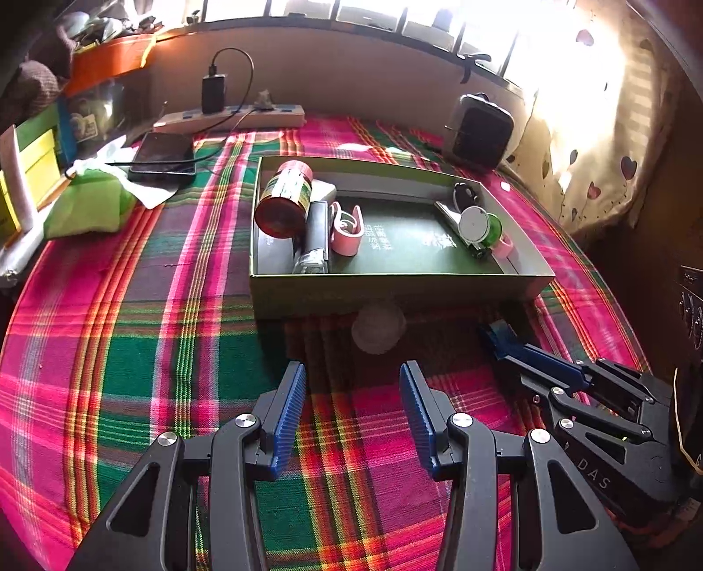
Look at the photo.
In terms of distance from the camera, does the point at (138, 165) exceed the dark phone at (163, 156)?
no
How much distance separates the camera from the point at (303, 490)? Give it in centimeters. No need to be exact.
Roughly 10 cm.
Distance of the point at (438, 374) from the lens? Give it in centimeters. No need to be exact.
Depth: 15 cm.
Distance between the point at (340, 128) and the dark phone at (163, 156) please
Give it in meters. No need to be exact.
Approximately 0.30 m.
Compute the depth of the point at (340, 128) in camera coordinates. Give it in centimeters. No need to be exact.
It's 40 cm away.
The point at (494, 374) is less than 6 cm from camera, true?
no
